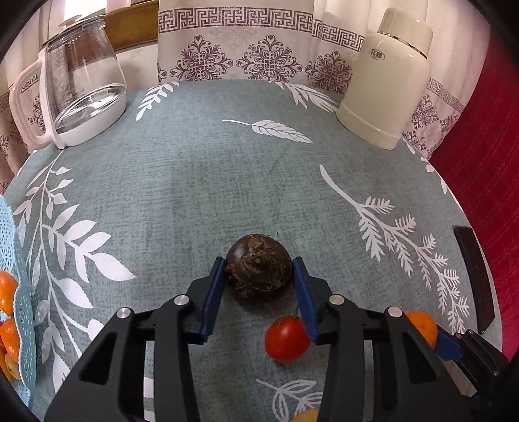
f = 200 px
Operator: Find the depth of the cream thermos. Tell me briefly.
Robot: Maybe 19.1 cm.
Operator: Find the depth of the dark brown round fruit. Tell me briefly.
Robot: Maybe 10.9 cm.
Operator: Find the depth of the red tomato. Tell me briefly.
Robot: Maybe 8.7 cm.
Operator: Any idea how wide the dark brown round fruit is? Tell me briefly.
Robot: 3.9 cm
